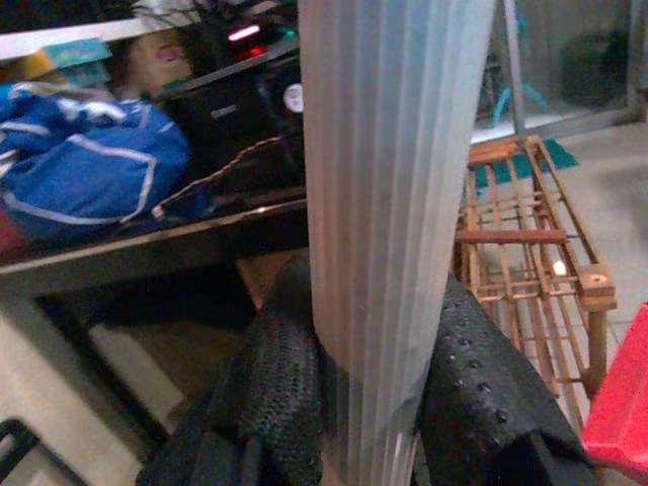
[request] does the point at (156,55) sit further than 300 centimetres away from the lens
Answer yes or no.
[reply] no
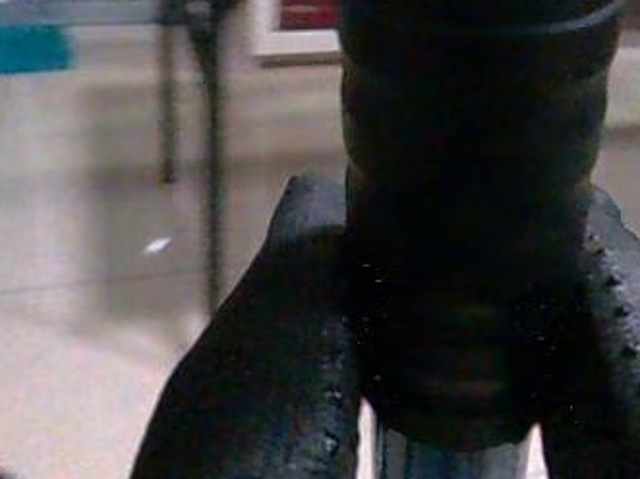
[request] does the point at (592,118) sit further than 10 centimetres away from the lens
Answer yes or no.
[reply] no
